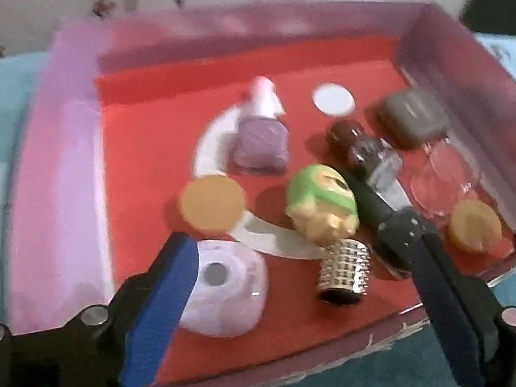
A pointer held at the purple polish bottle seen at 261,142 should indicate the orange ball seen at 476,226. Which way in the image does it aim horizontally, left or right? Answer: right
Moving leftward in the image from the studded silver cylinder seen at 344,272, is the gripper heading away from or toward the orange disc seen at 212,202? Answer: toward
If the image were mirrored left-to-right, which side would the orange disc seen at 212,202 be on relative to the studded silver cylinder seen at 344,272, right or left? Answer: right
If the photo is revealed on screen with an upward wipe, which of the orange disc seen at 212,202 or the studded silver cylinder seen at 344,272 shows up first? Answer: the studded silver cylinder
